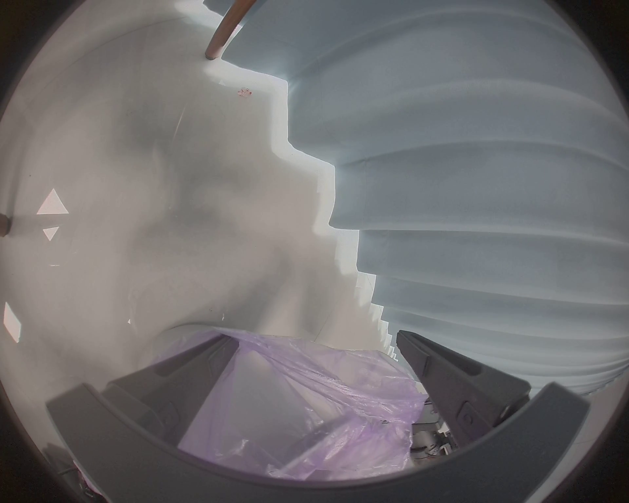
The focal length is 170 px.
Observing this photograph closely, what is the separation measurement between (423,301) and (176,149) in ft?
2.256

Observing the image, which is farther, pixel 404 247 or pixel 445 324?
pixel 445 324

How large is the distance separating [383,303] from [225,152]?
619 mm

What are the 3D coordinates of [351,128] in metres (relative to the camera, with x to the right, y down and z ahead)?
(0.055, -0.188, 0.218)

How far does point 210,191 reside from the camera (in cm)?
21.7

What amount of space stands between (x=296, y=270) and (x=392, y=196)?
24.0 cm

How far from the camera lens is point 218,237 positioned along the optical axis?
0.234 metres

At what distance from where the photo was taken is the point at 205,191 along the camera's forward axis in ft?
0.695

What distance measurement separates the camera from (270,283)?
31.4 cm

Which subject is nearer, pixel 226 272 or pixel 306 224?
pixel 226 272

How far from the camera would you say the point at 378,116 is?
0.181 m

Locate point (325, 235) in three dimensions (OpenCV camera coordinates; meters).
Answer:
(0.027, -0.043, 0.417)

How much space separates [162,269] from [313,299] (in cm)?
31.7

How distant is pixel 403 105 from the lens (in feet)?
0.498

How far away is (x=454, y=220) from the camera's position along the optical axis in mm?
216

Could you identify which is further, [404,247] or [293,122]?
[404,247]

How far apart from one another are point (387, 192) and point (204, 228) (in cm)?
31.2

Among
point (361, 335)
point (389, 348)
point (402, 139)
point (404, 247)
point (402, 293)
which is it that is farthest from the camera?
point (389, 348)

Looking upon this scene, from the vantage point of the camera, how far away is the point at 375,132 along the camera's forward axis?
8.74 inches

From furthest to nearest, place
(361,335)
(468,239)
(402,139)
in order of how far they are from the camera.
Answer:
(361,335), (468,239), (402,139)

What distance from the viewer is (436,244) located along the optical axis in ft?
1.096

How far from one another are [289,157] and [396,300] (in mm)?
537

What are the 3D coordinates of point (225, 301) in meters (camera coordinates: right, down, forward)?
(-0.146, 0.080, 0.250)
